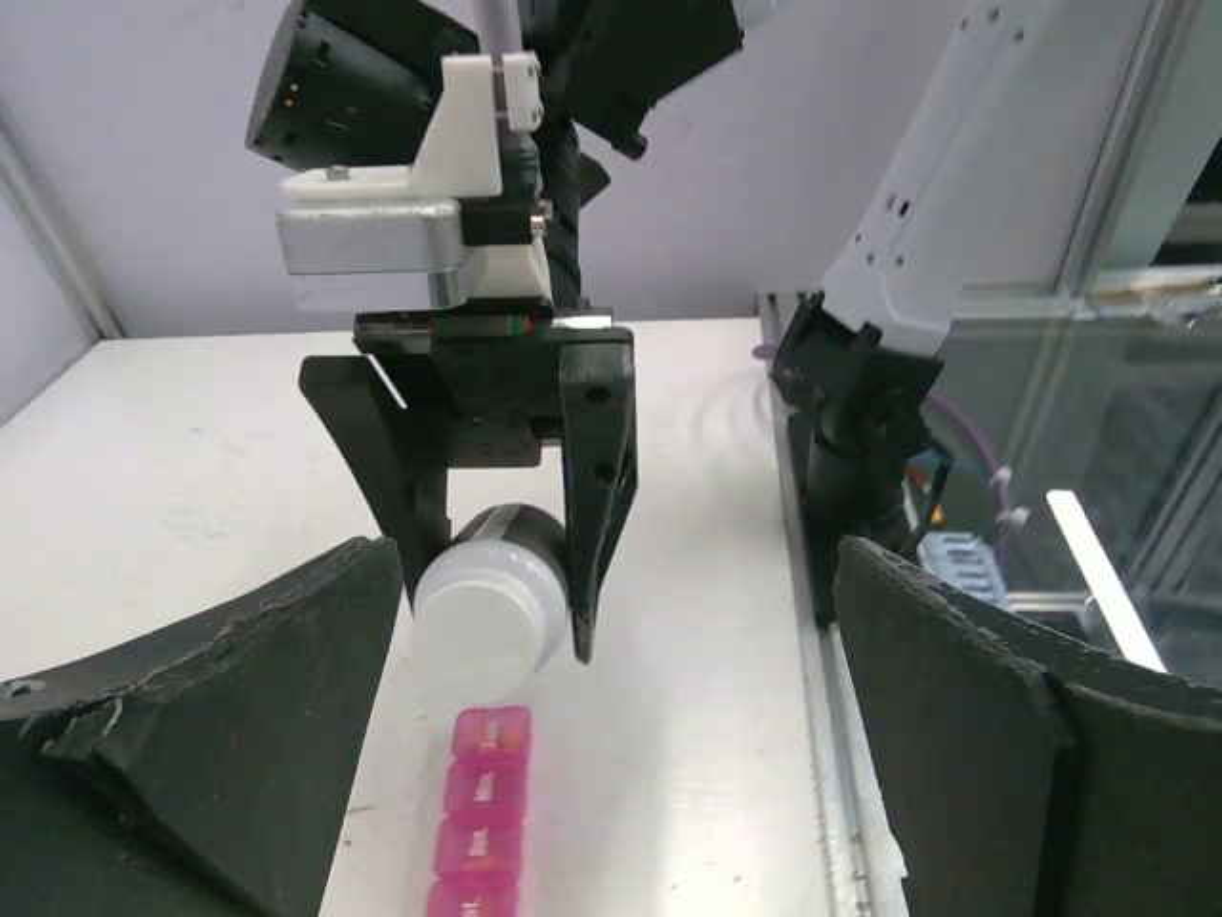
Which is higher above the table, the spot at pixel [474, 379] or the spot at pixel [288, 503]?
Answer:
The spot at pixel [474, 379].
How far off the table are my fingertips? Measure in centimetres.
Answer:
25.8 centimeters.
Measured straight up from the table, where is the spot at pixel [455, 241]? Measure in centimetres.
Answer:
30.0 centimeters.
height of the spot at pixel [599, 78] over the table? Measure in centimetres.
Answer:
30.5 centimeters.
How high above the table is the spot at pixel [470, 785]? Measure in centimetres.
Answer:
2.2 centimeters.
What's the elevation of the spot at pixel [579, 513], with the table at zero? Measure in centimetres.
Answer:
19.5 centimeters.
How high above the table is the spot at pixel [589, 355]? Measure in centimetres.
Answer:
25.2 centimeters.
